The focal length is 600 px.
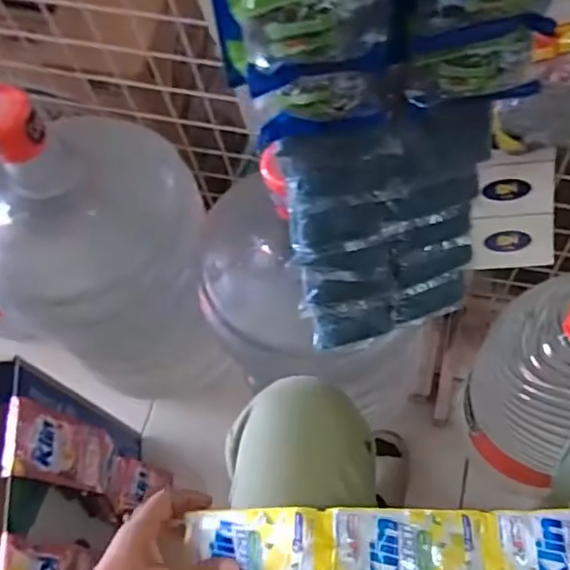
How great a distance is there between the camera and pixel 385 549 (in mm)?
414

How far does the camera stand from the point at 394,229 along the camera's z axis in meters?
0.526

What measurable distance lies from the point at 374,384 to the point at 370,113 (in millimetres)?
425

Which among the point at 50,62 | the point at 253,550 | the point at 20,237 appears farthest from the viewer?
the point at 50,62

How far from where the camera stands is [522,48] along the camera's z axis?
1.231ft

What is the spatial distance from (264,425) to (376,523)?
0.407ft

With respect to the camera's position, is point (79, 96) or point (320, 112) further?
point (79, 96)

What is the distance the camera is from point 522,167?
0.604 meters

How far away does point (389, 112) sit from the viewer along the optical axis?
423 mm

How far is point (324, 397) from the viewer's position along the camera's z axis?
486 millimetres

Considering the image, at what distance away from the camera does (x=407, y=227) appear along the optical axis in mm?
528

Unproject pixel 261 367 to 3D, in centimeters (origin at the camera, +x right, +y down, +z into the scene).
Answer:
(-2.5, 10.0, 71.5)

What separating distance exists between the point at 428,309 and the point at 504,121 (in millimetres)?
194

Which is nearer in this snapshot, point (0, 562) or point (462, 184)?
point (462, 184)

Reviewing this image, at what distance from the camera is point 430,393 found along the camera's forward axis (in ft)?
2.909

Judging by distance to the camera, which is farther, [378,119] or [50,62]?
[50,62]

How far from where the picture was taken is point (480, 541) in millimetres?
425

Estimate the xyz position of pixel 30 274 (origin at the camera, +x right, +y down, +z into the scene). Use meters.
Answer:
(-0.290, -0.009, 0.746)

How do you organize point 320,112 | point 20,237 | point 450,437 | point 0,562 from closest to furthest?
1. point 320,112
2. point 0,562
3. point 20,237
4. point 450,437

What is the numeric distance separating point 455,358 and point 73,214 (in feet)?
1.908

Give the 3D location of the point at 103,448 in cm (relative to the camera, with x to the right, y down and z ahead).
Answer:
(-21.1, 19.6, 72.7)

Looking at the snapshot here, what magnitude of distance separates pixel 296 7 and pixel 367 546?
0.345 meters

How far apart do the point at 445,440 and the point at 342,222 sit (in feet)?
1.769
